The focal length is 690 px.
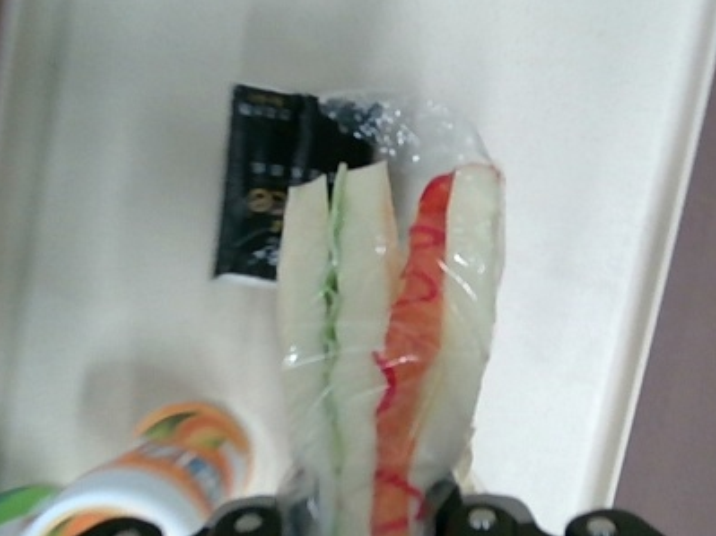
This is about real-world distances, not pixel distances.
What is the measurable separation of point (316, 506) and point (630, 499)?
210 millimetres

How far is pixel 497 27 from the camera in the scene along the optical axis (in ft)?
0.86

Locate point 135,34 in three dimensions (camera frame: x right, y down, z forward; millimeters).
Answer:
(-86, -91, 273)

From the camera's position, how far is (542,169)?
0.887ft

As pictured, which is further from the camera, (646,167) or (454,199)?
(646,167)

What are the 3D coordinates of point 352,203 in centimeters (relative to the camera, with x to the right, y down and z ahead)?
(-0.1, -1.4, 15.2)

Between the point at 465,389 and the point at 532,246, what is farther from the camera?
the point at 532,246

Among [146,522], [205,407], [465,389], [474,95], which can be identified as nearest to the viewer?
[146,522]

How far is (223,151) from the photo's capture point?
10.89 inches

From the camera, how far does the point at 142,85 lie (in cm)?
27.5

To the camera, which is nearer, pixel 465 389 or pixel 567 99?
pixel 465 389

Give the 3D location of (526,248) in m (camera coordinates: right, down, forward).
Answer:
(0.068, -0.008, 0.275)

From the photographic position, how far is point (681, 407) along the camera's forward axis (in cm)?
28.2

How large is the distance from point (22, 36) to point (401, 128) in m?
0.15

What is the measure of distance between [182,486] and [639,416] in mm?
181

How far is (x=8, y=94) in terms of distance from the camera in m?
0.28

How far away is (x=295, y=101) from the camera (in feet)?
0.81

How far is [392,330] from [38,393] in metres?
0.21

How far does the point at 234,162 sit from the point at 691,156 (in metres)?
0.18

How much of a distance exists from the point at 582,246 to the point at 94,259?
196 millimetres

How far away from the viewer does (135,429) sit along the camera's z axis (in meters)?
0.29

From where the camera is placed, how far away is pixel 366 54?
0.27 m

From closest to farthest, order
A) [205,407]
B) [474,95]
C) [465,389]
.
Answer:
[465,389]
[474,95]
[205,407]
